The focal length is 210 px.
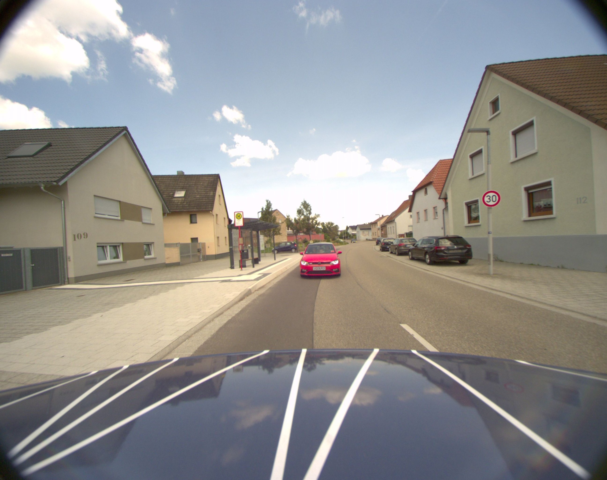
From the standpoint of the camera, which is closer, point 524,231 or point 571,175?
point 571,175

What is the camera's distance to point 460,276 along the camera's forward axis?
8060 millimetres

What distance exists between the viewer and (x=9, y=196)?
9787mm

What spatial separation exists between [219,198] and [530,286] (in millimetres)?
27721

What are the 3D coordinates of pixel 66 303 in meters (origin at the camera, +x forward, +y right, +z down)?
(6.96, -7.77, 2.00)

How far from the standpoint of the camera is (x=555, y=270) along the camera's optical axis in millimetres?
8113

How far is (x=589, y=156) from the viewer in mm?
7191

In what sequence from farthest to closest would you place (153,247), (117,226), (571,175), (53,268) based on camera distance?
(153,247)
(117,226)
(53,268)
(571,175)

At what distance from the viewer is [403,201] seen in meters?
50.6

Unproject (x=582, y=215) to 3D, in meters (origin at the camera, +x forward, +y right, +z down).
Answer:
(7.45, 9.71, -0.94)

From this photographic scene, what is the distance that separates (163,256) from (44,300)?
9361 mm

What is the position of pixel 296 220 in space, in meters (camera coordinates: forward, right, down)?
(27.82, -1.06, -2.79)

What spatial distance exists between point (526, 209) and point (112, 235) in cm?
2116

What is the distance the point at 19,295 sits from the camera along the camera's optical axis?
340 inches

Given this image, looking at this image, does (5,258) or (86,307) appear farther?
(5,258)

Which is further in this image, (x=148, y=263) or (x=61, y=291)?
(x=148, y=263)

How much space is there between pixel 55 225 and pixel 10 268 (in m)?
2.35

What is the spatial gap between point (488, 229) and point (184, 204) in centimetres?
2597

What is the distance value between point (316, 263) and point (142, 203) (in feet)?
44.9

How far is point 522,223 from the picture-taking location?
9.70 metres

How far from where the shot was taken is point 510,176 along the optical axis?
33.1ft

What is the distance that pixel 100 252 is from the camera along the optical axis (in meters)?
11.9

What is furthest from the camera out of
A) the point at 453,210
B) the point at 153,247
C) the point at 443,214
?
the point at 443,214
